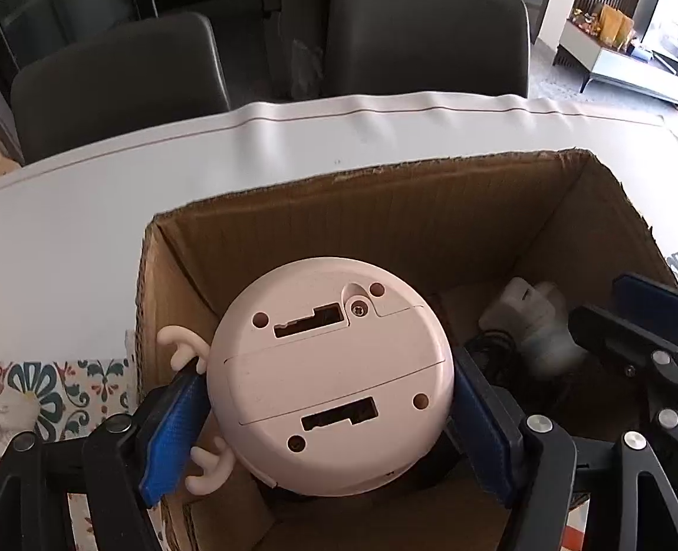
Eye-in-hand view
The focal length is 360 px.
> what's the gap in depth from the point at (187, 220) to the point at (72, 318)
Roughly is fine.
5 inches
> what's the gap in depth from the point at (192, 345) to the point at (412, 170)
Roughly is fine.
2 inches
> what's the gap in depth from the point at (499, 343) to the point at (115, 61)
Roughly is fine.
5 inches
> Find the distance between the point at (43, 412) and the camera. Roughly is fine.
9 inches
